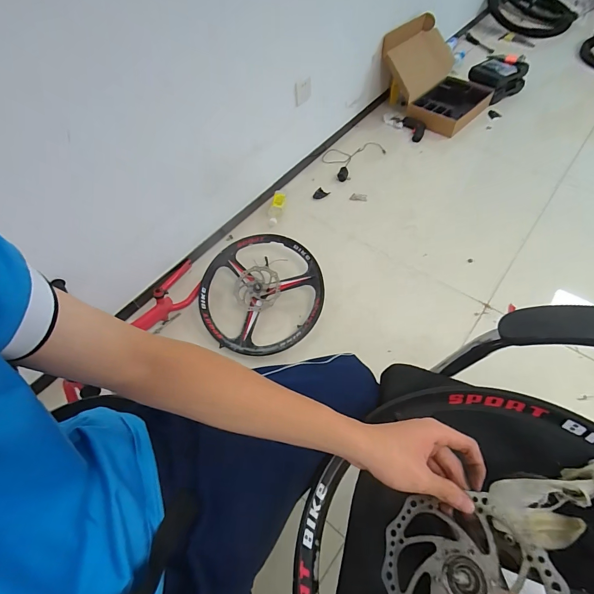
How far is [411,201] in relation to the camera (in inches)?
57.04

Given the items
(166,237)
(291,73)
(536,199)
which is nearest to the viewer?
(166,237)

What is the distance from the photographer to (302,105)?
1.348m

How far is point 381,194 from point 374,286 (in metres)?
0.486

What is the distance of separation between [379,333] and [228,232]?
0.707 meters

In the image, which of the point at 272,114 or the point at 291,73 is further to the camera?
the point at 272,114

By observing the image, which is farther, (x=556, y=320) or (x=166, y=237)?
(x=166, y=237)

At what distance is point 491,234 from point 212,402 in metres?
1.319

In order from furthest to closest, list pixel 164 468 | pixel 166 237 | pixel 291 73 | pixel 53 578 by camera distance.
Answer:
pixel 291 73 → pixel 166 237 → pixel 164 468 → pixel 53 578

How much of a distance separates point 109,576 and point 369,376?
0.408m

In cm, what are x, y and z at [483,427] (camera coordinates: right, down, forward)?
(24.2, 16.9, 45.7)

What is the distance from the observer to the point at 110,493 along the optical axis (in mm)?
366

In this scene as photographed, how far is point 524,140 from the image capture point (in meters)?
1.645

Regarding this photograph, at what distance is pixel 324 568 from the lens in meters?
0.806

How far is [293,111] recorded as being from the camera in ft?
4.590

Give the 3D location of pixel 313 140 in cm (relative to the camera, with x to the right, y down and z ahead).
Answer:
(7.4, -73.9, 158.9)

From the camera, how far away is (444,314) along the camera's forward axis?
108.4 cm

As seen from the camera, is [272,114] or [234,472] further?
[272,114]

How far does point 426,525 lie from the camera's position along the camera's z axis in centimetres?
36.8

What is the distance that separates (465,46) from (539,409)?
2638 millimetres

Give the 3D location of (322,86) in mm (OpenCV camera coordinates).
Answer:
(94, -789, 1265)

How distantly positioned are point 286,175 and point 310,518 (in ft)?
4.428

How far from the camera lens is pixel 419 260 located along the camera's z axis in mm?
1255
